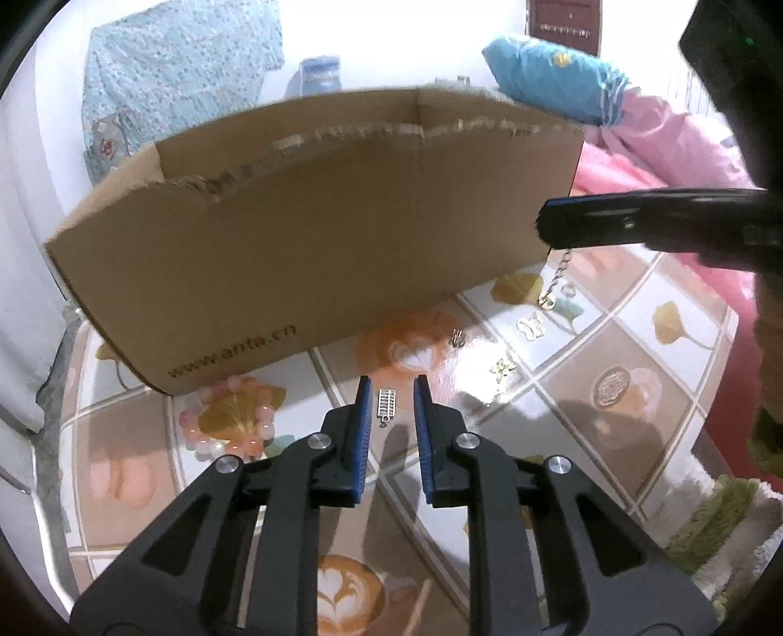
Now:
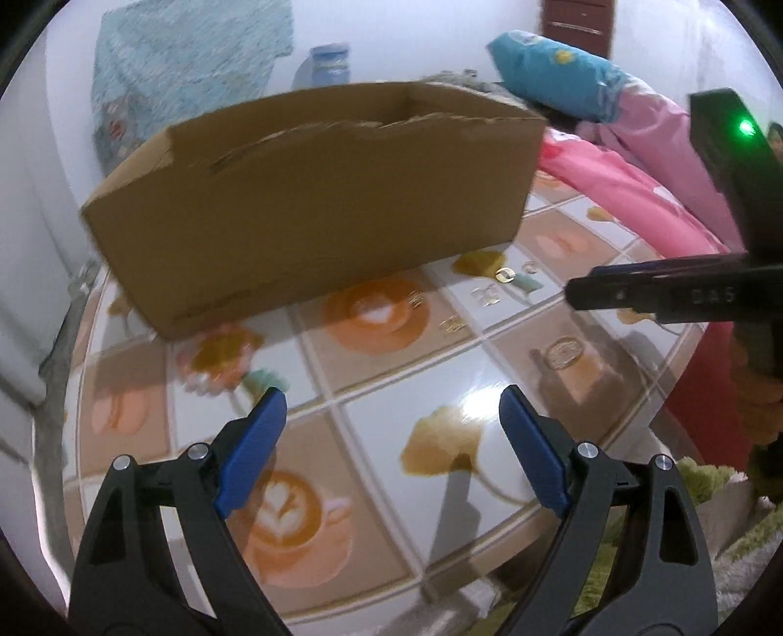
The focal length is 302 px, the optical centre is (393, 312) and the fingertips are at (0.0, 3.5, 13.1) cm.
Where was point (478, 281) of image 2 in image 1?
[520, 310]
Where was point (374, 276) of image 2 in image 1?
[406, 311]
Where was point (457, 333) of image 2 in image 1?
[508, 376]
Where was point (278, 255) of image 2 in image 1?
[296, 295]
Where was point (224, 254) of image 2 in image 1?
[229, 297]
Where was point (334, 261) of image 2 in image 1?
[364, 299]
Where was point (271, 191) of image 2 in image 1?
[287, 216]
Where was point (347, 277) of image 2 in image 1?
[378, 315]
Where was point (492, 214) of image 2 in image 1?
[529, 231]
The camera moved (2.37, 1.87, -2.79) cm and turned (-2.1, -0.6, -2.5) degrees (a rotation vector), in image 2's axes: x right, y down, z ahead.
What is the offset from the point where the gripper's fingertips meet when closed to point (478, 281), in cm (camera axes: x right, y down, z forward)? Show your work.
Match in image 1: (520, 310)
Lens distortion: too large to triangulate
Depth by eye ≈ 21.3 cm
Right of the camera ≈ 6.2 cm
Down from the camera ≈ -2.3 cm
Offset = (right, down, depth) − fingertips = (6.2, -2.3, 21.3) − (0.0, 3.5, 13.1) = (6.2, -5.8, 8.2) cm
Is that point where the fingertips would close? no
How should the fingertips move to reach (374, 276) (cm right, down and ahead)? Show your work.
Match in image 1: (406, 311)
Lens distortion: small
Corrected for the turn = (406, 311) rotated by (2.1, 0.6, 2.5) degrees = (409, 301)
Disparity in x = 409 − 374 = 35 px
Pixels from centre = 409 − 393 = 16 px
Depth = (focal length × move right − pixels from centre × move ahead) ÷ disparity = (302 × 2.37 − 16 × (-2.79)) ÷ 35 = (715.74 − (-44.64)) ÷ 35 = 760.38 ÷ 35 = 21.7 cm
Right of the camera = (x − centre x) × depth ÷ focal length = (374 − 393) × 21.7 ÷ 302 = -1.4 cm
Down from the camera = (y − centre y) × depth ÷ focal length = (276 − 312) × 21.7 ÷ 302 = -2.6 cm
Offset = (right, down, depth) − fingertips = (-1.4, -2.6, 21.7) − (0.0, 3.5, 13.1) = (-1.4, -6.1, 8.6) cm
Is that point where the fingertips would close? no
